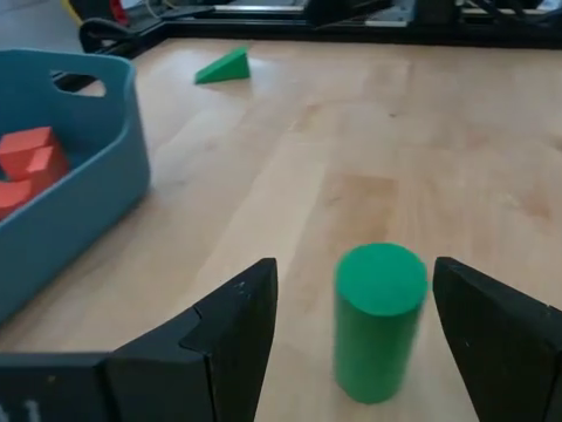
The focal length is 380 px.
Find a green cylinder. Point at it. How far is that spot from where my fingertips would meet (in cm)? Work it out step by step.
Where the fingertips would meet: at (353, 281), depth ~ 11.0 cm
Green cylinder: at (381, 271), depth ~ 11.9 cm
Forward = object depth - fingertip depth = 11.9 - 11.0 = 0.9 cm
Right of the fingertips ~ 1.0 cm
Down from the fingertips ~ -0.1 cm
Total distance = sqrt(forward**2 + right**2 + down**2) = sqrt(0.9**2 + 1.0**2 + (-0.1)**2) = 1.3 cm
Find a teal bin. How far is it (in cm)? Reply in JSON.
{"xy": [4, 258], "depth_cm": 16.5}
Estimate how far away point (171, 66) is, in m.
0.443
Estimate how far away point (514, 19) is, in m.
0.436
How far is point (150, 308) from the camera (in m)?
0.184
